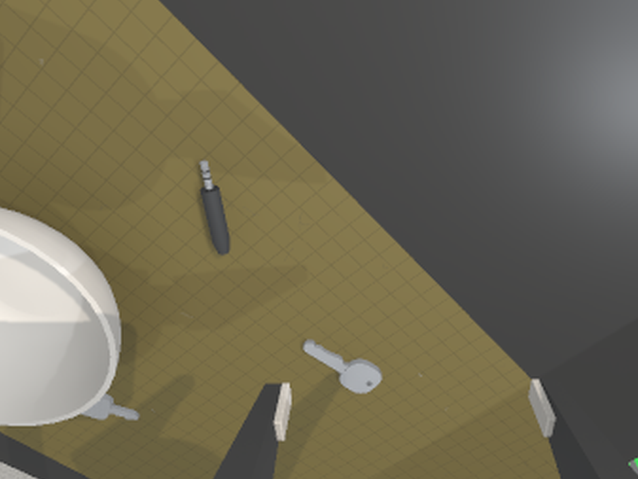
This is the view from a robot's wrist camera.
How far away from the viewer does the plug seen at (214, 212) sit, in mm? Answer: 231
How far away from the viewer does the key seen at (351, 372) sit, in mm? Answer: 285
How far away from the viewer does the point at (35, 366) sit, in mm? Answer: 279
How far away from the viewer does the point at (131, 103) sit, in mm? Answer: 216
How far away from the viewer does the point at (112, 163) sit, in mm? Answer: 232
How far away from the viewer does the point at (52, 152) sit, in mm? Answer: 232
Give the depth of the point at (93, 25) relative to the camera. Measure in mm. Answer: 201
